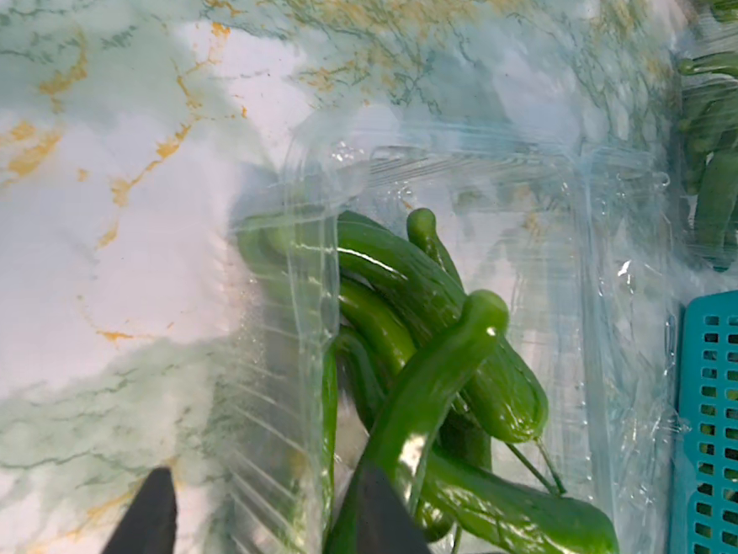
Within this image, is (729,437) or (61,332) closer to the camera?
(61,332)

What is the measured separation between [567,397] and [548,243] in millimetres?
75

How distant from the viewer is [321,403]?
170 millimetres

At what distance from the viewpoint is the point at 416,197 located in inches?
9.38

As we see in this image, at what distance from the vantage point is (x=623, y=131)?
1.282ft

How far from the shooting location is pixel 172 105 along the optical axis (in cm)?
15.4

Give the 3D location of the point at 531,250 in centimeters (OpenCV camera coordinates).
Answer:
(7.7, -1.5, 30.6)

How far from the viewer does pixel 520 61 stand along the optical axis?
0.298 metres

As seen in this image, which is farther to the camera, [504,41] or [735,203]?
[735,203]

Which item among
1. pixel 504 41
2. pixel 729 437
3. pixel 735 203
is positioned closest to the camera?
pixel 504 41

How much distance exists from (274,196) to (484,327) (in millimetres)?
73

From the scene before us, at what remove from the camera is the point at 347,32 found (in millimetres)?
206

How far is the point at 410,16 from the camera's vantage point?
0.233 metres

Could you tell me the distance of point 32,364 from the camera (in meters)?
0.130

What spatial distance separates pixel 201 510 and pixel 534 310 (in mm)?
194

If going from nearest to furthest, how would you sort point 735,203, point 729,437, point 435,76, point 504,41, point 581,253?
point 435,76
point 504,41
point 581,253
point 729,437
point 735,203

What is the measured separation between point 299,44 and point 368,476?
14.1 cm

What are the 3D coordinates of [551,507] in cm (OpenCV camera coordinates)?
(5.1, 6.1, 19.5)

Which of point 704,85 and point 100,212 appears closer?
point 100,212

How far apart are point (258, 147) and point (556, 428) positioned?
0.713 ft

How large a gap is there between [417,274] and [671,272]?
32.5cm

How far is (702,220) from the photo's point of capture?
1.486ft

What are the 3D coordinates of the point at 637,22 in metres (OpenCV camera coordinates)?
(0.180, -0.167, 0.413)
